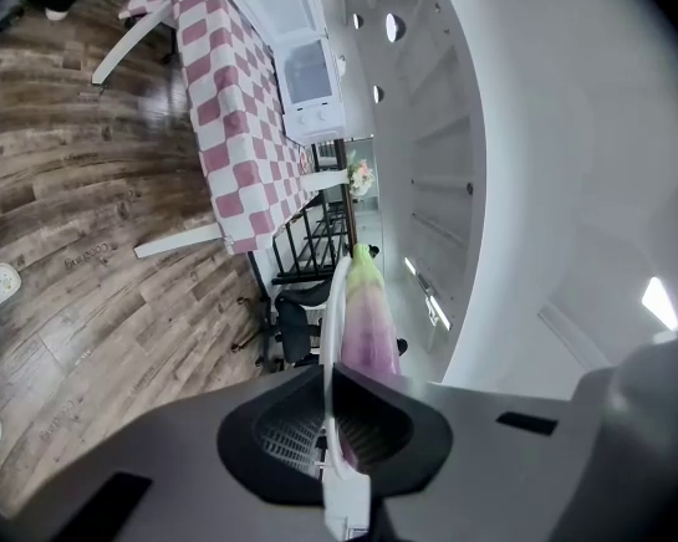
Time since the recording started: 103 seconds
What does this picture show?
A sideways wide-angle view from a gripper shows an indoor room with a wood-look floor, a table with a checkered cloth, a white appliance, and a pink and green object near the gripper.
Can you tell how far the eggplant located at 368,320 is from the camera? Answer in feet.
0.4 ft.
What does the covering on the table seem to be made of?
Fabric or vinyl
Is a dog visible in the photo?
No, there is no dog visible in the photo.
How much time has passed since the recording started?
103 seconds have passed since the recording started.
